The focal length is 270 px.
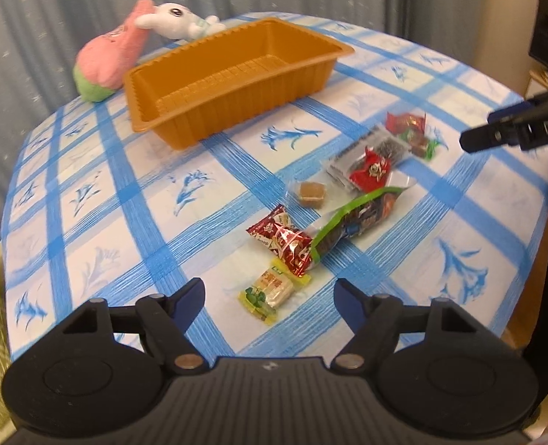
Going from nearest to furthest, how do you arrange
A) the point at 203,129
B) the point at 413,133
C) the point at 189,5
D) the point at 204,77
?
the point at 413,133 < the point at 203,129 < the point at 204,77 < the point at 189,5

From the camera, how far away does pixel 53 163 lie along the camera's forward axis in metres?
0.350

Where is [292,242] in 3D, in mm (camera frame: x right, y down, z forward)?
(13, 14, 195)

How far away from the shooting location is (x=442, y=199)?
214mm

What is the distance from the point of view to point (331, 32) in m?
0.473

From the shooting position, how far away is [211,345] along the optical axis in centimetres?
17.5

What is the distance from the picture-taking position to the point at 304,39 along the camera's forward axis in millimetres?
336

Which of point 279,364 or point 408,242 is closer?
point 279,364

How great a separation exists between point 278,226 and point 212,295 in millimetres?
71

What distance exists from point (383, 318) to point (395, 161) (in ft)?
0.623

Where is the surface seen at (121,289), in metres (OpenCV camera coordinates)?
(-0.132, 0.059, 0.208)

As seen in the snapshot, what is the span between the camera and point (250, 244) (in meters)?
0.218

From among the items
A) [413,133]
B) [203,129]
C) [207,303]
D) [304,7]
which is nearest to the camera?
[207,303]

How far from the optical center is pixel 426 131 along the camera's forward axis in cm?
26.9

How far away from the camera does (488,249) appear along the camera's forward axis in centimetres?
17.9

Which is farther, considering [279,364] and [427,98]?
[427,98]

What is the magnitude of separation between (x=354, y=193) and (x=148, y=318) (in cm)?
19.0

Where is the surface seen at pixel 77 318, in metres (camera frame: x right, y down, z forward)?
(-0.067, 0.033, 0.072)

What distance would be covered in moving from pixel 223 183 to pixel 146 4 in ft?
1.572

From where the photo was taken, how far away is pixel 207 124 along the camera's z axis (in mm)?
289

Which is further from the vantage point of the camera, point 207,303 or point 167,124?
point 167,124

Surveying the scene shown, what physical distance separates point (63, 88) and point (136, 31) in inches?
13.44

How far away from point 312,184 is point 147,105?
0.250 meters
